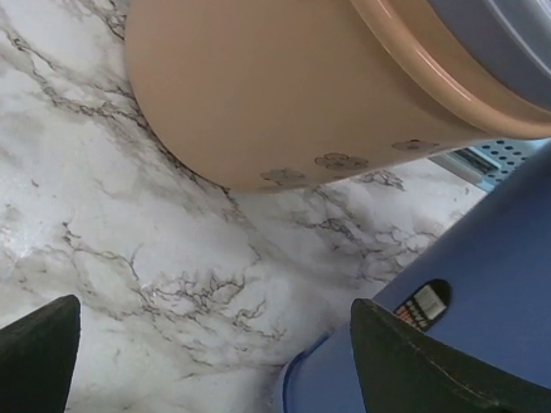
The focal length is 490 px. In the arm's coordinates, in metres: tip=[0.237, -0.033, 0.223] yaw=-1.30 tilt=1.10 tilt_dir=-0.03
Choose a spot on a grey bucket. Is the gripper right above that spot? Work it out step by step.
Grey bucket: pixel (536, 8)
Spot straight below the gripper: (67, 313)
Offset right in the picture ≈ 0.068 m
Offset up in the picture ≈ 0.085 m
Picture right, in the arm's axes = (cos(yaw), sin(yaw)) = (cos(-1.30), sin(-1.30)) = (0.267, -0.964)
Picture up, in the arm's axes = (-sin(yaw), cos(yaw)) = (0.964, 0.267)
Move = offset right × picture right + offset up × picture up = 0.068 × (0.267, -0.964) + 0.085 × (0.964, 0.267) = (0.100, -0.043) m
Goal = tip + move = (0.237, -0.033) + (0.100, -0.043) = (0.337, -0.076) m
Length of the move = √(0.100² + (-0.043)²) = 0.109 m
Lined up (within 0.02 m)? 0.109 ≥ 0.02, so no
